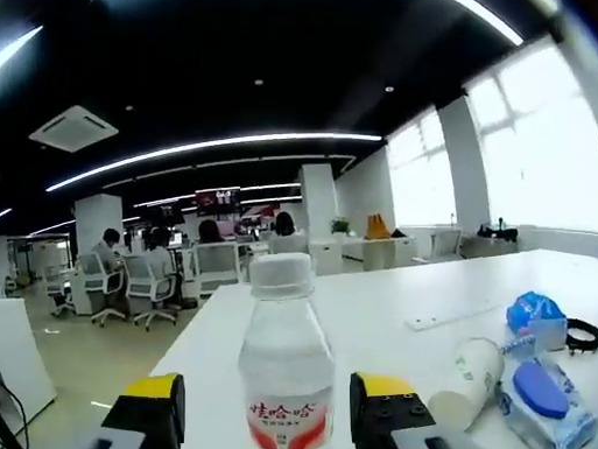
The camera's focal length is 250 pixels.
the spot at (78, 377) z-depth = 1.16 m
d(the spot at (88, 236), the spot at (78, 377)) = 4.53 m
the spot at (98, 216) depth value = 4.52 m
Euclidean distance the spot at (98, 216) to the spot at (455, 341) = 6.58 m
